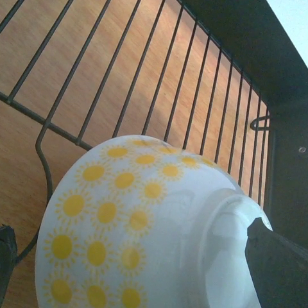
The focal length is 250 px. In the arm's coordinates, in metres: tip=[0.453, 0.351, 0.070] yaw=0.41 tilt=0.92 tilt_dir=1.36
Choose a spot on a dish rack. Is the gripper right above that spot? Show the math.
Dish rack: at (285, 129)
Spot straight below the gripper: (130, 241)
Gap right in the picture ≈ 0.219 m
Gap up in the picture ≈ 0.099 m
Picture right, in the arm's axes = (cos(yaw), sin(yaw)) = (cos(0.41), sin(0.41)) = (0.917, 0.399)
Picture up, in the arm's axes = (-sin(yaw), cos(yaw)) = (-0.399, 0.917)
Move = gap right × picture right + gap up × picture up = 0.219 × (0.917, 0.399) + 0.099 × (-0.399, 0.917) = (0.161, 0.178) m
Target = tip + move = (0.453, 0.351) + (0.161, 0.178) = (0.614, 0.529) m
Distance to move = √(0.161² + 0.178²) = 0.240 m
Lined up (within 0.02 m)? 0.240 ≥ 0.02, so no
